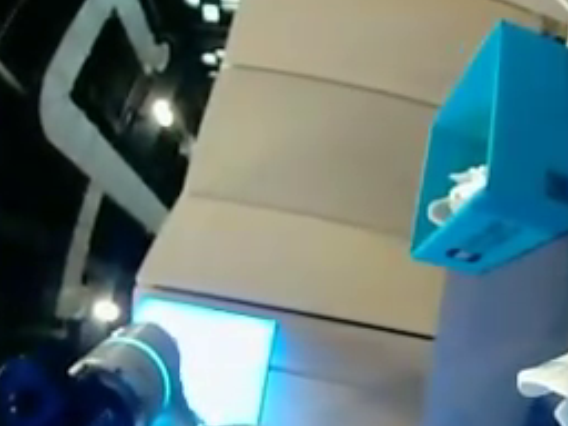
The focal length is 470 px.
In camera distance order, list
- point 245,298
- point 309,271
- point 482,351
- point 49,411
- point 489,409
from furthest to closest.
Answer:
point 309,271, point 245,298, point 482,351, point 489,409, point 49,411

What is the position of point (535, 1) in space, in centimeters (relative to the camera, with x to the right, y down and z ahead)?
(99.4, -101.5, 170.6)

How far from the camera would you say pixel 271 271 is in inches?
88.83

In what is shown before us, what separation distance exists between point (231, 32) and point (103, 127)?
3.423 metres

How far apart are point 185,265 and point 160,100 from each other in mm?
4208

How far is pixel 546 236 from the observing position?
0.568 m

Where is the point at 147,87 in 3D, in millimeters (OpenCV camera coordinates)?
(-1831, -1729, 5917)

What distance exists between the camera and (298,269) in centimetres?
228.1

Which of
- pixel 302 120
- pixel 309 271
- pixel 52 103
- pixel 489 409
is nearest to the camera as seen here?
pixel 489 409

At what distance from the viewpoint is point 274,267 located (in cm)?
227.6

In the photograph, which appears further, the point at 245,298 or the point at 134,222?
the point at 134,222

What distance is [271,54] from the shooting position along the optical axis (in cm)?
272.5

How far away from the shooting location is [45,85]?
175.09 inches

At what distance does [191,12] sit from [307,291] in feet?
14.857

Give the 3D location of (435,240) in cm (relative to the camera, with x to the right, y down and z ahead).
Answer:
(23.8, 4.0, 71.1)

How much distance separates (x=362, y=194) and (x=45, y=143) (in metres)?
3.853

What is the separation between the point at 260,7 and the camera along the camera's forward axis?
107.14 inches

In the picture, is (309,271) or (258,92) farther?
(258,92)

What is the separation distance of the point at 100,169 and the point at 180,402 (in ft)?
18.859

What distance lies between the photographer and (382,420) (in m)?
2.017

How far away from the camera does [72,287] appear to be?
5461mm

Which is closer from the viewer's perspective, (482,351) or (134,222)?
(482,351)

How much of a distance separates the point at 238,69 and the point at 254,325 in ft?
5.124
